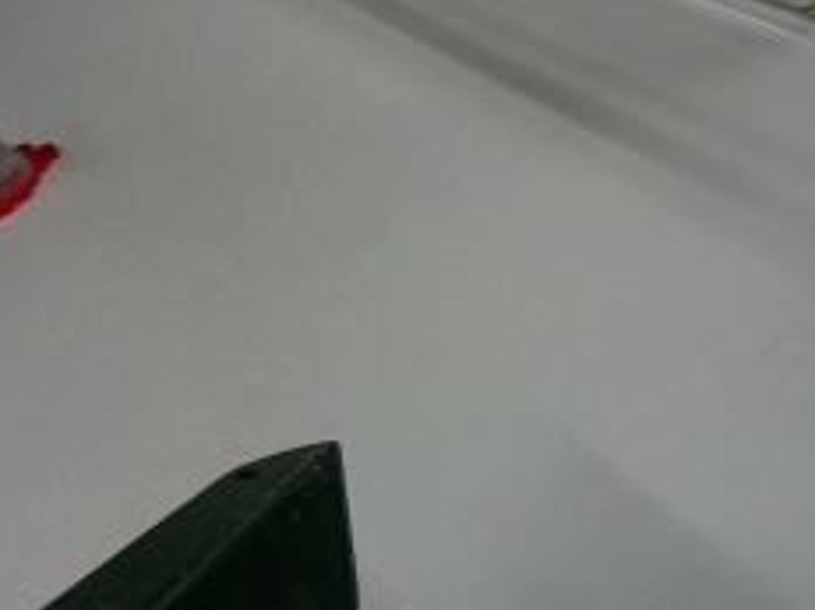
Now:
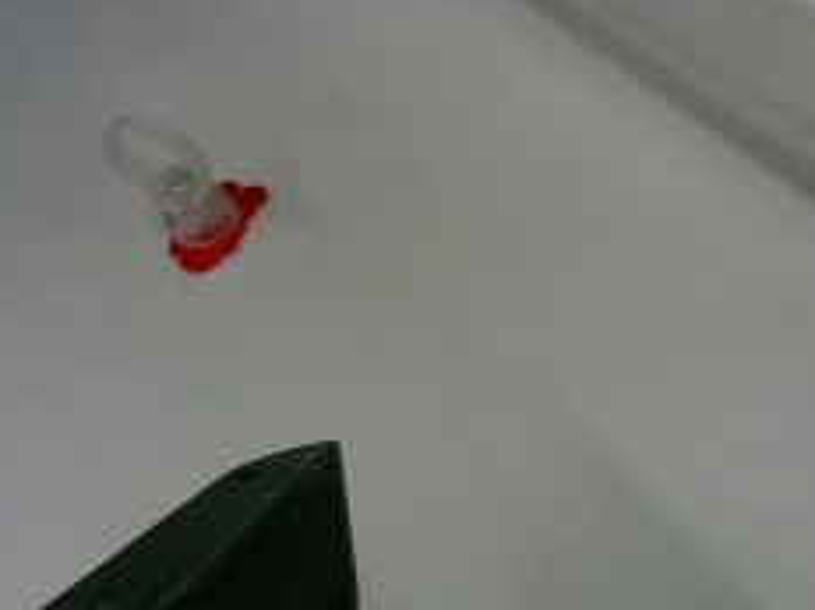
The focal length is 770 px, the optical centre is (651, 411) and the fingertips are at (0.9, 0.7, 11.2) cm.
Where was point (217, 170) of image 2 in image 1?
[6, 131]
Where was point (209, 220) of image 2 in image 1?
[0, 172]
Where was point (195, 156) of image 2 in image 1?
out of view
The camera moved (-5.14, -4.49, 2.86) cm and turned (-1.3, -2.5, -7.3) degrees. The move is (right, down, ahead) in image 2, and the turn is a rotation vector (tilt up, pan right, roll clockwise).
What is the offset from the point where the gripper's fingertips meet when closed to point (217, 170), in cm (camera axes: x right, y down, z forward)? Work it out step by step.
Match in image 1: (6, 131)
Lens distortion: small
Without the rotation = (6, 131) rotated by (1.3, 2.5, 7.3) degrees = (96, 45)
Disparity in y = 45 - 170 = -125 px
Pixels from centre = 45 - 411 = -366 px
Depth = (focal length × move down - pixels from centre × move ahead) / disparity = (770 × (-4.49) - (-366) × 2.86) / (-125) = (-3457.3 - (-1046.76)) / (-125) = -2410.54 / (-125) = 19.3 cm
Right of the camera = (x - centre x) × depth / focal length = (217 - 651) × 19.3 / 770 = -10.9 cm
Down from the camera = (y - centre y) × depth / focal length = (170 - 411) × 19.3 / 770 = -6.0 cm
Offset = (right, down, depth) - fingertips = (-10.9, -6.0, 19.3) - (0.9, 0.7, 11.2) = (-11.8, -6.7, 8.1) cm
Between the fingers? no
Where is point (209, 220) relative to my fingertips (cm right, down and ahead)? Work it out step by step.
Match in image 1: (0, 172)
Lens distortion: small
Without the rotation = (0, 172) rotated by (1.3, 2.5, 7.3) degrees = (86, 84)
Disparity in y = 84 - 220 = -136 px
Pixels from centre = 84 - 411 = -327 px
Depth = (focal length × move down - pixels from centre × move ahead) / disparity = (770 × (-4.49) - (-327) × 2.86) / (-136) = (-3457.3 - (-935.22)) / (-136) = -2522.08 / (-136) = 18.5 cm
Right of the camera = (x - centre x) × depth / focal length = (209 - 651) × 18.5 / 770 = -10.6 cm
Down from the camera = (y - centre y) × depth / focal length = (220 - 411) × 18.5 / 770 = -4.6 cm
Offset = (right, down, depth) - fingertips = (-10.6, -4.6, 18.5) - (0.9, 0.7, 11.2) = (-11.5, -5.3, 7.3) cm
Between the fingers? no
